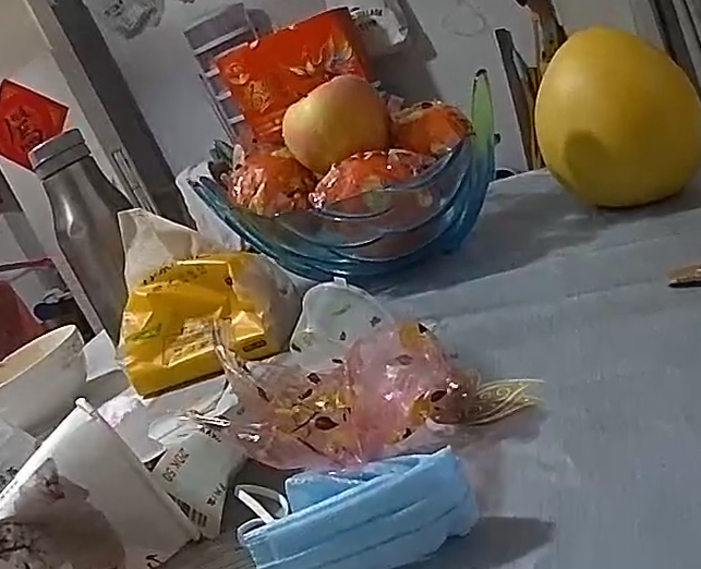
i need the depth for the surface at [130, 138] It's about 2544 millimeters away.
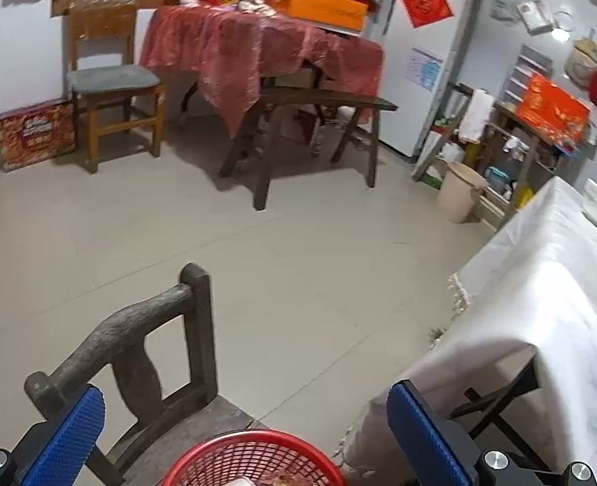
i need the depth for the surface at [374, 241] It's about 1506 millimeters away.
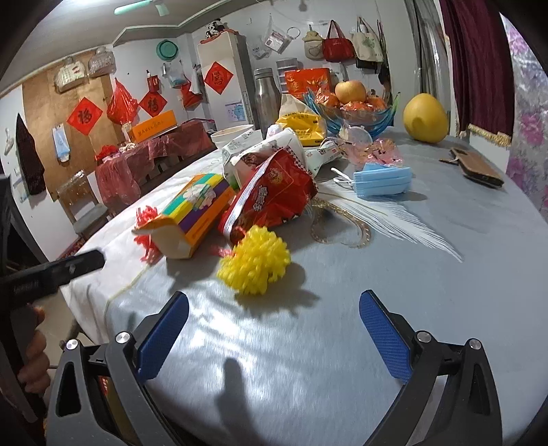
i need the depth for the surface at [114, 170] It's about 1257 millimeters away.
